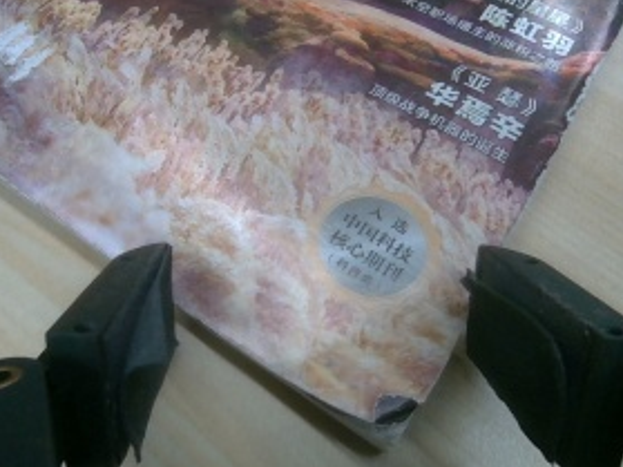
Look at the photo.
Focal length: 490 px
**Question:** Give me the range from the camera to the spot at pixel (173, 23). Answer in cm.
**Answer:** 12.4 centimetres from the camera.

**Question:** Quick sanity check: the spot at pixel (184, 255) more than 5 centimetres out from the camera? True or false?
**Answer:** True

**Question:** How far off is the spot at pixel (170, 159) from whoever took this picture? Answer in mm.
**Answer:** 104 millimetres, roughly.

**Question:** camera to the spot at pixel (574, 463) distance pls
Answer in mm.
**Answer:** Somewhere near 67 millimetres.

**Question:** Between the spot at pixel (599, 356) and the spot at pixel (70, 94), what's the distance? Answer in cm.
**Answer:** That's roughly 11.7 centimetres.

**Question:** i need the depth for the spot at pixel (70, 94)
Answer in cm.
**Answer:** I'd say 11.3 centimetres.

